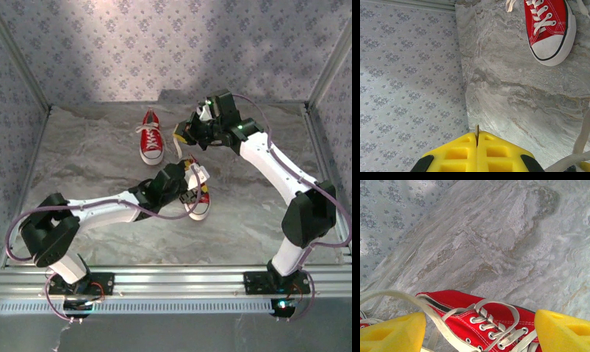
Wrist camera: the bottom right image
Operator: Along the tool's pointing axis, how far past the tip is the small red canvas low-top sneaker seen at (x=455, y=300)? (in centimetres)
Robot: 11.3
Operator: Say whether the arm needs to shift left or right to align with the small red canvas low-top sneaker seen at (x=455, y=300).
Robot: left
